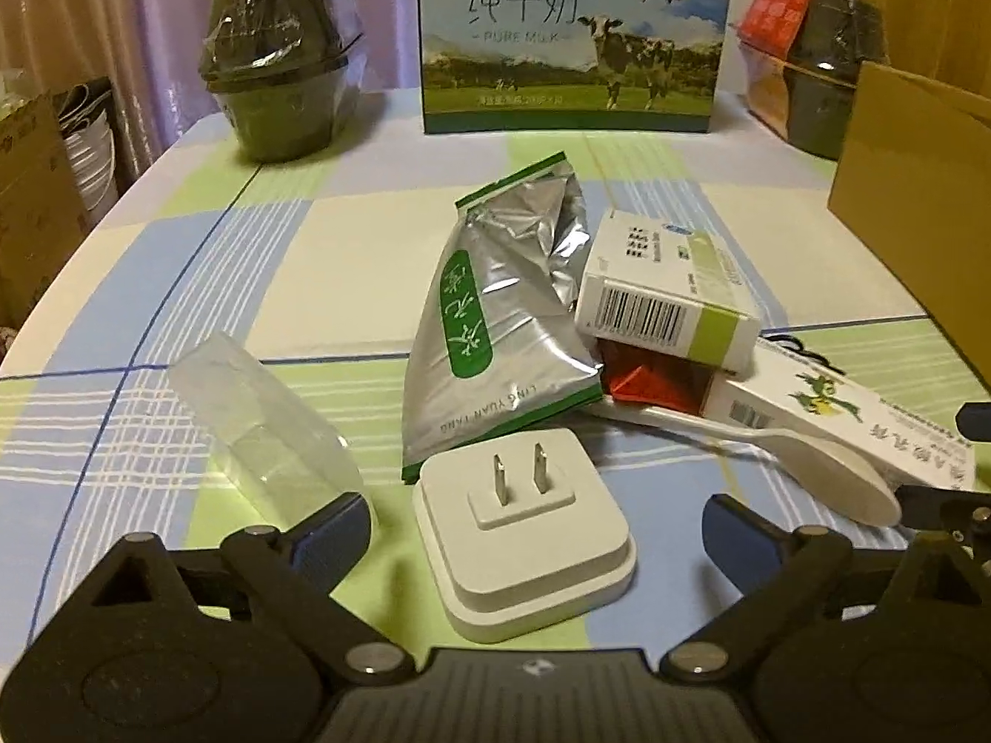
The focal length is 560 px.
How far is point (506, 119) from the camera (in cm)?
46.3
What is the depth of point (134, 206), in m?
0.376
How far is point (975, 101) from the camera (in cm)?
32.6
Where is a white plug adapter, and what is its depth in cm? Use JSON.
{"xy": [525, 534], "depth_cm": 16.1}
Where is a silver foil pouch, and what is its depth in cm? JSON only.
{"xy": [501, 357], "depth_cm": 21.1}
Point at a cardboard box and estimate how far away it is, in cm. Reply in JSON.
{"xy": [961, 153], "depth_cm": 24.1}
